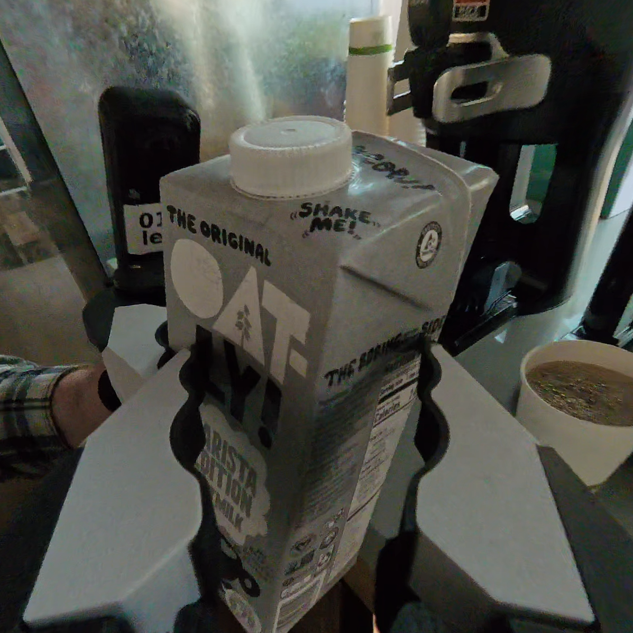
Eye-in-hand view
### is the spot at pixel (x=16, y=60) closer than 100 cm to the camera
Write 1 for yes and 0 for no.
1

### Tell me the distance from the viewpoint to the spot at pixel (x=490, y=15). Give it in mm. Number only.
412

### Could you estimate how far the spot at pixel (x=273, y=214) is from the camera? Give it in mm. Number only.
111

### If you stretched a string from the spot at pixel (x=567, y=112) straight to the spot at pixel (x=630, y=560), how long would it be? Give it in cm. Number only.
46.5

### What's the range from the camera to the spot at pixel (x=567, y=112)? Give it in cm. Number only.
43.2

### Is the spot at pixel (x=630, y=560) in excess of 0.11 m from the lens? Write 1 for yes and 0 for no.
0

